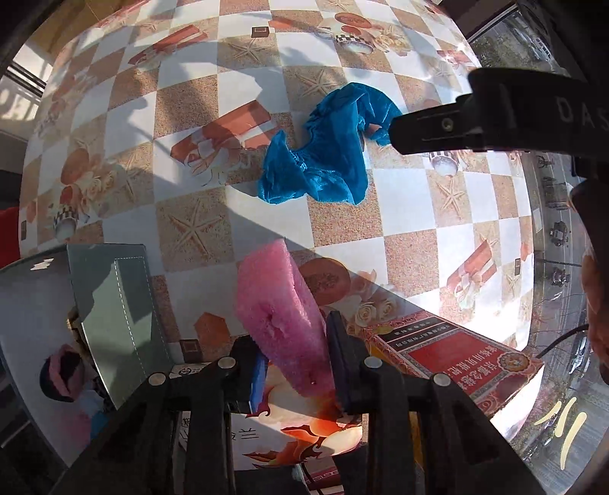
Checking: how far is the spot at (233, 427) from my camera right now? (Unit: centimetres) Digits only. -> 13.1
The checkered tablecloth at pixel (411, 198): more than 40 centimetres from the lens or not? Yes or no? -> No
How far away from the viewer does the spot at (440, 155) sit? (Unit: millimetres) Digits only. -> 210
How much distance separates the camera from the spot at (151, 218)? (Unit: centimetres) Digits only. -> 17.5
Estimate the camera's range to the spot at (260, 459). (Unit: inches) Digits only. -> 5.4
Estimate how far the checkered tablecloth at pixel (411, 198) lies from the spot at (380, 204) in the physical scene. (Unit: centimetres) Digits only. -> 3.8
